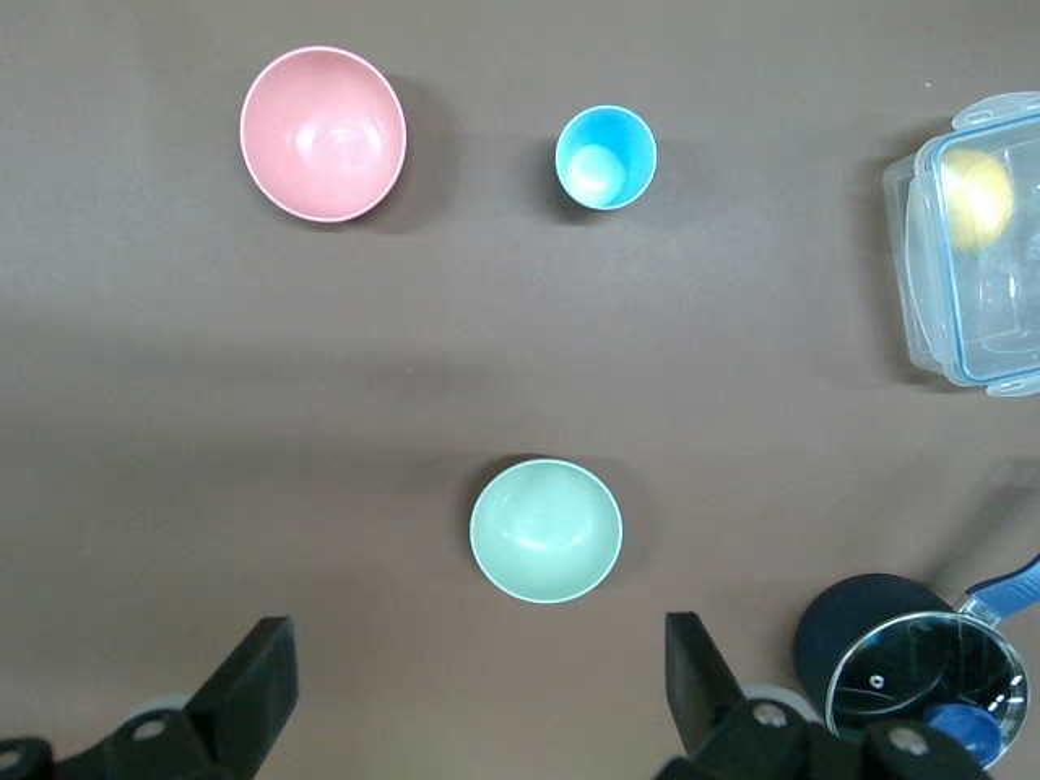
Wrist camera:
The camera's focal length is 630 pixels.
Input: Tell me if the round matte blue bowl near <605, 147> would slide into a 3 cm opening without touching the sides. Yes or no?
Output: no
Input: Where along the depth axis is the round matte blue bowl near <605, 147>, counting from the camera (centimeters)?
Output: 53.6 cm
